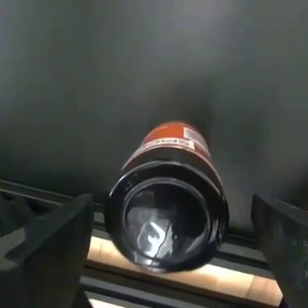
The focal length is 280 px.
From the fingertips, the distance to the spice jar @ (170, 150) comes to 0.9 inches.
